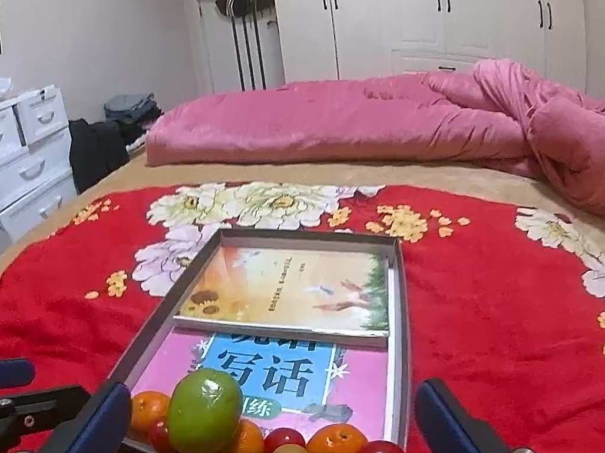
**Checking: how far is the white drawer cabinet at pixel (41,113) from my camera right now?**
118.3 centimetres

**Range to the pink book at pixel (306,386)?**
27.8 centimetres

